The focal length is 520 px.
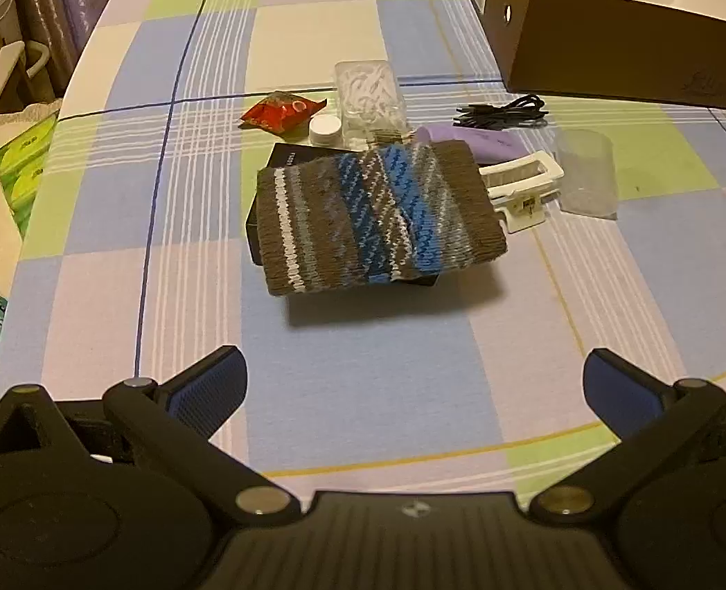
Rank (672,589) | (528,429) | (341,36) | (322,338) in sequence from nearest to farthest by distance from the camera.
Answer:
(672,589) < (528,429) < (322,338) < (341,36)

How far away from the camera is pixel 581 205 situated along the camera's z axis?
0.39 metres

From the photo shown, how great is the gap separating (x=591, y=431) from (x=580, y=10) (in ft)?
1.17

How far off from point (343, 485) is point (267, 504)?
230 millimetres

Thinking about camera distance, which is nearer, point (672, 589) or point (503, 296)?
point (672, 589)

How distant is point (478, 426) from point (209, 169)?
0.946 feet

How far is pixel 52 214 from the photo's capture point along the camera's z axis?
0.38m

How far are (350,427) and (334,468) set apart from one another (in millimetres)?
27

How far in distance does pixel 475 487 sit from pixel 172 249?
0.26 metres

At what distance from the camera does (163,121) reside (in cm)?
43.8

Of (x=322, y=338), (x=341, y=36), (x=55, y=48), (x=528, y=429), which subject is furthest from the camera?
(x=55, y=48)

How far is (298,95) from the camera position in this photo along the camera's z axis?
18.09 inches

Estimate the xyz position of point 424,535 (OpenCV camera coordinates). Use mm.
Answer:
(7, 29, 58)

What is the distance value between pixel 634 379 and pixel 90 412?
118 mm

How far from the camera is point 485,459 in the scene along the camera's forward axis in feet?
0.94

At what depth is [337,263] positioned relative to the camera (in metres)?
0.29

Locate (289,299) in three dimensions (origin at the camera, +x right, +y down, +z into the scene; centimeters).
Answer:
(-4.9, 0.3, 34.4)

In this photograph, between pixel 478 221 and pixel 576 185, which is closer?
pixel 478 221

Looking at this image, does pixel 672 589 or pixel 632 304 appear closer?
pixel 672 589

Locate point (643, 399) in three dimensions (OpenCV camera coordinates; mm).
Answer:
(61, 25, 102)

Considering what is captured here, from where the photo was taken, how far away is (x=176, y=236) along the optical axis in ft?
1.21

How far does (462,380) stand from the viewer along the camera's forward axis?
31.5 cm

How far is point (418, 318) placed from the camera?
13.30 inches
